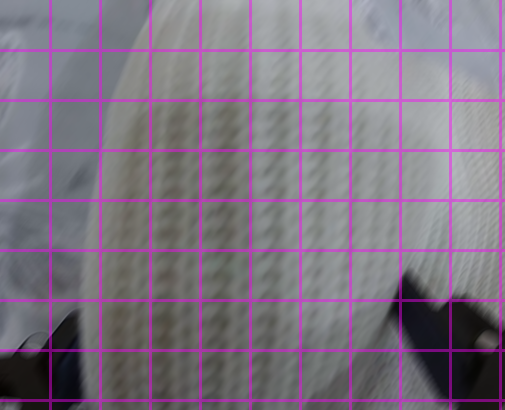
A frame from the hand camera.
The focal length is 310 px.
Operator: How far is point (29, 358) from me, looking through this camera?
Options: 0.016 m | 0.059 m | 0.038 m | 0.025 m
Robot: 0.059 m
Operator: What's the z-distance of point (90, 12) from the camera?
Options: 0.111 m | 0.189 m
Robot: 0.111 m
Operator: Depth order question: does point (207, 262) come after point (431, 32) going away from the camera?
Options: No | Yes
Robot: No
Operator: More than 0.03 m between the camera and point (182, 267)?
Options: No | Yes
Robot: Yes
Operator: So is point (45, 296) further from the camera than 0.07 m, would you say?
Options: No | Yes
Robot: Yes
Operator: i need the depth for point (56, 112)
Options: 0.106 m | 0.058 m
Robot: 0.106 m
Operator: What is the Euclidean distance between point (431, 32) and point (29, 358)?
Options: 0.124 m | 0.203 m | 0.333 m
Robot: 0.333 m
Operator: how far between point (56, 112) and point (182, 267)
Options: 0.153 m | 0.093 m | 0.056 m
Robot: 0.093 m
